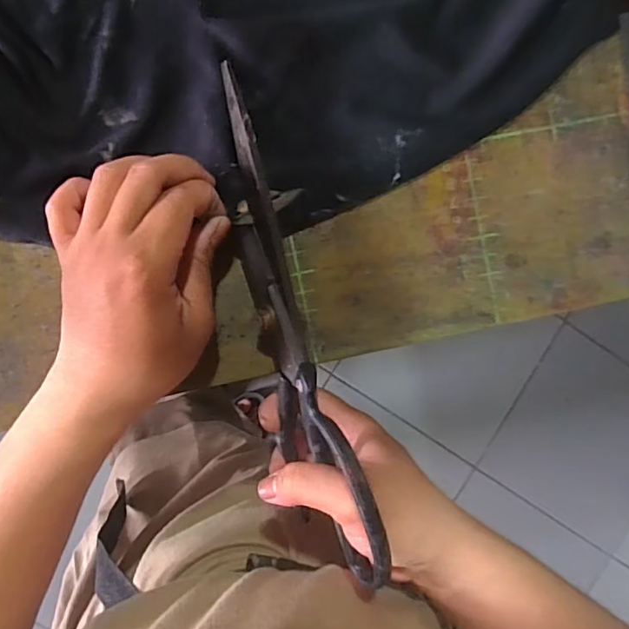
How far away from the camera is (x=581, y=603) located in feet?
0.883

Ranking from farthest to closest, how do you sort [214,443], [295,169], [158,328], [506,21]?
[214,443], [506,21], [295,169], [158,328]

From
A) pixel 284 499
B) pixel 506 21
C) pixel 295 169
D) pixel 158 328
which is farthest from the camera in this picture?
pixel 506 21

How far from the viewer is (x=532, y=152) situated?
0.323m

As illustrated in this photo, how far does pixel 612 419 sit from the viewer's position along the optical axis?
4.607ft

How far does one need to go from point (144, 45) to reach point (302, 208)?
0.374ft

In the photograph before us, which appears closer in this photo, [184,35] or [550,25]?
[184,35]

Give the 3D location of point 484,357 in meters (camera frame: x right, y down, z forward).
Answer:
(0.370, 0.103, 1.311)

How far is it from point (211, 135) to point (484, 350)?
1134 millimetres

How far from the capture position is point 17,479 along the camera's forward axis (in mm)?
211

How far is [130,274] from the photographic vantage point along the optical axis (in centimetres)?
20.5

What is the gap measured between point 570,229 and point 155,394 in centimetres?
24.0

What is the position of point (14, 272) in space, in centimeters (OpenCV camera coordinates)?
(-15.1, -2.1, 25.2)

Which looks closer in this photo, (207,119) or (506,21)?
(207,119)

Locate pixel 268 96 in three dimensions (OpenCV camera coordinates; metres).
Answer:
(-0.027, -0.111, 0.288)

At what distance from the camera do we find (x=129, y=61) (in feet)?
0.888

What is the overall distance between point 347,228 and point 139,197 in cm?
11.7

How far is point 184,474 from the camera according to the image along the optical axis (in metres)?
0.467

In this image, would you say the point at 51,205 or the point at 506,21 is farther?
the point at 506,21

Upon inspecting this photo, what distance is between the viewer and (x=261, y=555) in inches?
12.43

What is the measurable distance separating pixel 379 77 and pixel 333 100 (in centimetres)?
2.6

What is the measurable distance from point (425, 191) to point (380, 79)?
0.061 m

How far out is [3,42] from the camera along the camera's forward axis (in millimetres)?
251
